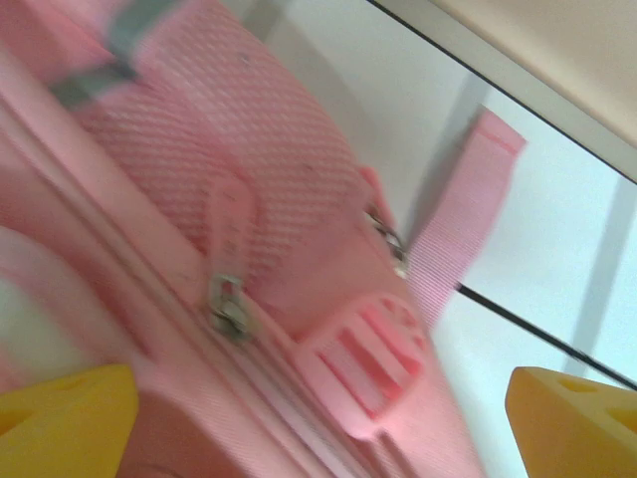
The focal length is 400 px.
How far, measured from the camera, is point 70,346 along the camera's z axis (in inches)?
3.50

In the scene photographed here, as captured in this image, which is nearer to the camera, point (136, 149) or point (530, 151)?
point (136, 149)

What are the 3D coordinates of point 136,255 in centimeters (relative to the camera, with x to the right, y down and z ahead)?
(-4.4, 0.3, 9.6)

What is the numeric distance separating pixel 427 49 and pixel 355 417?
0.534 ft

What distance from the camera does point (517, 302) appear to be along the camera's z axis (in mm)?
177

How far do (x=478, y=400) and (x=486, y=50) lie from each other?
0.164 metres

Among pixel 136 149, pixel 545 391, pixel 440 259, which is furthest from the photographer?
pixel 440 259

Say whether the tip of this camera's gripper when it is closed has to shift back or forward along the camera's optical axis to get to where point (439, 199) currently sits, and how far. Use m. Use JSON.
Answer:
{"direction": "forward", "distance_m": 0.080}

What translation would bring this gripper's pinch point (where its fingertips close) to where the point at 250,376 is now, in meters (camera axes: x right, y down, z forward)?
(-0.018, 0.000, 0.004)

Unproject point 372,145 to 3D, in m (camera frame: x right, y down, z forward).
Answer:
(0.024, -0.041, 0.169)

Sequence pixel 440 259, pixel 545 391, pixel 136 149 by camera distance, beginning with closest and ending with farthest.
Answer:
1. pixel 545 391
2. pixel 136 149
3. pixel 440 259

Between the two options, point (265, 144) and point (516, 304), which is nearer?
point (265, 144)

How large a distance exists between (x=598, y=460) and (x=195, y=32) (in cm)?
13.4

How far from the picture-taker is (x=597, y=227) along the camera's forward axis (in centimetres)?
19.5

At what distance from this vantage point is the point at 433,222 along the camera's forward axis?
17.1cm

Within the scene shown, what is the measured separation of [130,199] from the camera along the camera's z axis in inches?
3.87

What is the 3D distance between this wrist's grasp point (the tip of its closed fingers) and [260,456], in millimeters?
24

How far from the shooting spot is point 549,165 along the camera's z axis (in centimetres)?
19.2

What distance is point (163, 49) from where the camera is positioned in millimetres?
108

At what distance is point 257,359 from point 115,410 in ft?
0.108

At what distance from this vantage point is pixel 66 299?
0.090 m

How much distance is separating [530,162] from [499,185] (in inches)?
0.89

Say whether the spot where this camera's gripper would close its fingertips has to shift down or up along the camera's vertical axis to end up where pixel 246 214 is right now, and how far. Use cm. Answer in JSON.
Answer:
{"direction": "up", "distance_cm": 4.2}

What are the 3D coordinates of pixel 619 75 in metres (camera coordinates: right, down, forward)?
(0.150, -0.082, 0.193)

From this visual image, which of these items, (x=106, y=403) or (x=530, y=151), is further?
(x=530, y=151)

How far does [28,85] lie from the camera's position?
93 mm

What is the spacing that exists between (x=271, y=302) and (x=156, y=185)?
44 millimetres
